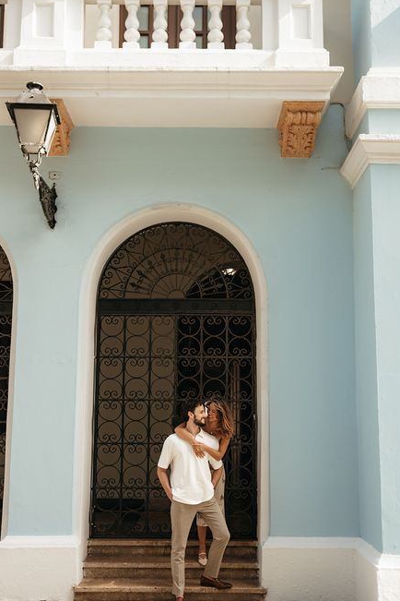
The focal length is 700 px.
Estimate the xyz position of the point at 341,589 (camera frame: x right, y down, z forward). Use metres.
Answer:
(1.36, 2.77, 6.67)

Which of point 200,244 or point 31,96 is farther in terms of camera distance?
point 200,244

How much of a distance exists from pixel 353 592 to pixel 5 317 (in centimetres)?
466

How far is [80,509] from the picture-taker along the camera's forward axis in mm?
6956

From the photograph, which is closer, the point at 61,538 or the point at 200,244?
the point at 61,538

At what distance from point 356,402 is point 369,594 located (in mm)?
1784

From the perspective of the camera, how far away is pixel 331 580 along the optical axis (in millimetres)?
6686

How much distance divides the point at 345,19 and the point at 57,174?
12.0ft

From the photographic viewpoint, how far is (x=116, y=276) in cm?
818

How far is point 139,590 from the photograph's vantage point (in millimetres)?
6662

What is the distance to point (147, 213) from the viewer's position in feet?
24.3

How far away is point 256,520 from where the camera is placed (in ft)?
24.2

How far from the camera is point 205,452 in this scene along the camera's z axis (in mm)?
6722

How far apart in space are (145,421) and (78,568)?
358 centimetres

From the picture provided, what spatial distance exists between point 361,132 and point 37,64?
10.8 feet

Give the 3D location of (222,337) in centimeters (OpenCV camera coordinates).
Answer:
(25, 41, 770)

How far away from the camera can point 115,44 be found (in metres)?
8.19

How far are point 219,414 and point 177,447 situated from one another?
23.3 inches

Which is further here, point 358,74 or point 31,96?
point 358,74

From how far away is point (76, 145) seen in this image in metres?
7.44

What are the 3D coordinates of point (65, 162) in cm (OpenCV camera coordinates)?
(-142, -146, 740)
